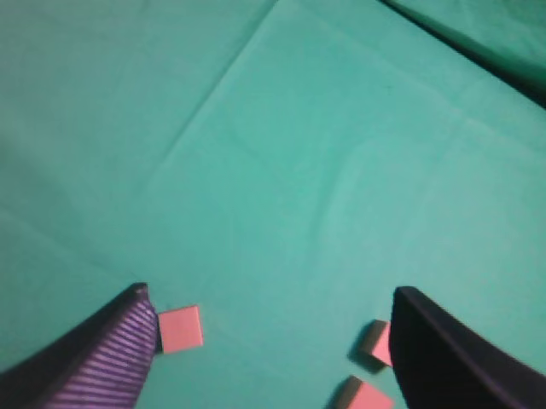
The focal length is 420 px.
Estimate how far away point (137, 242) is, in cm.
35.6
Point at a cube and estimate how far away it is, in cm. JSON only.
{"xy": [181, 331], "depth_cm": 32.6}
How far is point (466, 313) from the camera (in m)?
0.390
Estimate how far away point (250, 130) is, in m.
0.396
